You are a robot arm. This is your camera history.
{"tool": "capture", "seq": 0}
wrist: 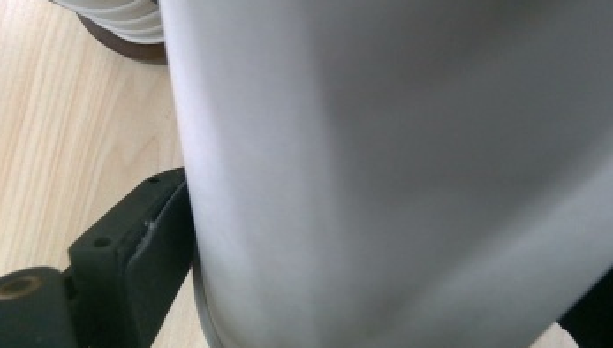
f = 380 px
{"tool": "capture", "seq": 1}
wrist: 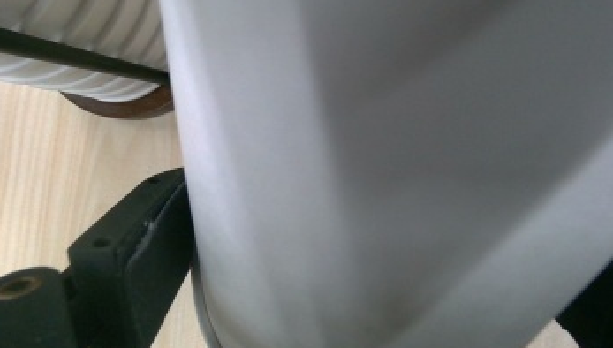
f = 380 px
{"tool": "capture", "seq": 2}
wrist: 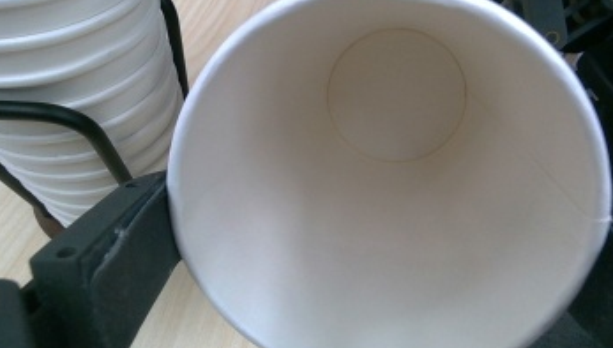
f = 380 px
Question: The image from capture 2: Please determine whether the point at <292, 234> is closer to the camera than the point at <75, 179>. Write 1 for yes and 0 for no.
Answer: 1

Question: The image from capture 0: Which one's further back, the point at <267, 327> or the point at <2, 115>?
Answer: The point at <2, 115> is deeper.

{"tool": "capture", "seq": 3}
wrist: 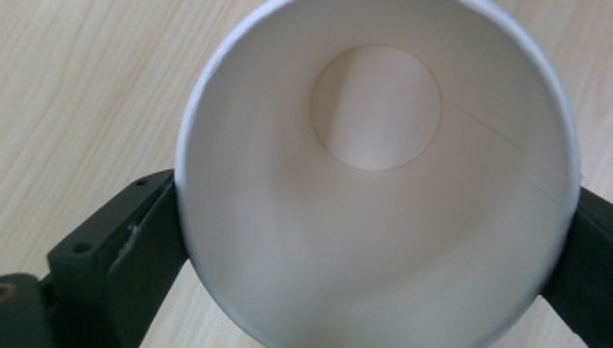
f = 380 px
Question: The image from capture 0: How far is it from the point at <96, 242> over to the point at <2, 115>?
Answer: 21.3 cm

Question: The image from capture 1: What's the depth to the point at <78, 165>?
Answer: The point at <78, 165> sits about 21.1 cm away.

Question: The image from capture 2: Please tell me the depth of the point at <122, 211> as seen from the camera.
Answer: I'd estimate 7.1 cm.

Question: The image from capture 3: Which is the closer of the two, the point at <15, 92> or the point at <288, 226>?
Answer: The point at <288, 226> sits closer.

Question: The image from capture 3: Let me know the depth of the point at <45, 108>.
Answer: About 22.7 cm.

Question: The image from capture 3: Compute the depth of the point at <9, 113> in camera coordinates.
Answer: Roughly 22.8 cm from the viewpoint.

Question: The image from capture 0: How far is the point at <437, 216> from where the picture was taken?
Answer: Roughly 5.5 cm from the viewpoint.

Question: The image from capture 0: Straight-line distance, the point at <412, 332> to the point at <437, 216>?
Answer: Straight line: 2.2 cm.

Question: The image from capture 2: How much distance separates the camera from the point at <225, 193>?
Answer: Approximately 9.3 cm.

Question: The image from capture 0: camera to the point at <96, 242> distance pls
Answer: The camera is 6.6 cm from the point at <96, 242>.

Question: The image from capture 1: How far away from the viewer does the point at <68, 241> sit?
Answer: Roughly 21.3 cm.

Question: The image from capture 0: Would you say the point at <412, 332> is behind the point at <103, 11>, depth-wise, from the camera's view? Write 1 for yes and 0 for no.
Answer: 0

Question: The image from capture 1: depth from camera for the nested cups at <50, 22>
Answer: Its depth is about 11.1 cm.

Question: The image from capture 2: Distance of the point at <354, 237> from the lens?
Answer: 11.2 cm, roughly.

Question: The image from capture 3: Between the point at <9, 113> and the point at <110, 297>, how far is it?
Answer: Just about 22.8 cm.

